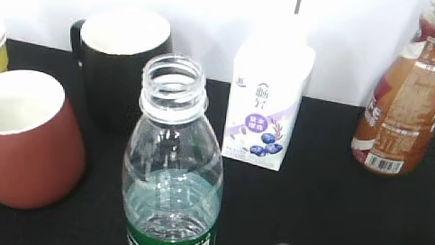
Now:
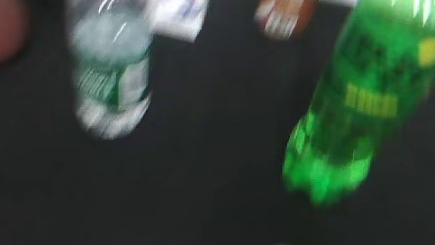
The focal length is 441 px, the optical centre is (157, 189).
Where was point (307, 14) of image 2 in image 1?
[418, 152]
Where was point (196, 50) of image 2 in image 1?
[277, 191]
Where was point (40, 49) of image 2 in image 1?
[98, 182]
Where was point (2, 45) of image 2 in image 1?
[55, 182]
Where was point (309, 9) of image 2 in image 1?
[421, 148]
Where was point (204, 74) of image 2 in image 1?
[286, 224]
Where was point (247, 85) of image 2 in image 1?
[340, 243]
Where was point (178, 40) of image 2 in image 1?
[255, 175]
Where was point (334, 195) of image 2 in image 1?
out of view
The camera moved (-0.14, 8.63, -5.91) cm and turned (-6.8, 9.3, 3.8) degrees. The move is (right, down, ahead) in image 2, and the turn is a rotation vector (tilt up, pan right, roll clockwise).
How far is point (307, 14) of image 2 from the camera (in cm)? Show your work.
In image 1: (418, 152)
Lens distortion: small
With the camera's turn undone = (418, 152) rotated by (6.8, -9.3, -3.8) degrees = (328, 89)
Disparity in y = 89 - 14 = 75 px
Pixels from centre = 89 - 189 = -100 px
Depth = (focal length * move down - pixels from centre * move ahead) / disparity = (441 * 8.63 - (-100) * (-5.91)) / 75 = (3805.83 - 591) / 75 = 3214.83 / 75 = 42.9 cm
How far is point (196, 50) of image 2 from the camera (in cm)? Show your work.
In image 1: (277, 191)
Lens distortion: small
With the camera's turn undone = (277, 191) rotated by (6.8, -9.3, -3.8) degrees = (201, 134)
Disparity in y = 134 - 50 = 84 px
Pixels from centre = 134 - 189 = -55 px
Depth = (focal length * move down - pixels from centre * move ahead) / disparity = (441 * 8.63 - (-55) * (-5.91)) / 84 = (3805.83 - 325.05) / 84 = 3480.78 / 84 = 41.4 cm
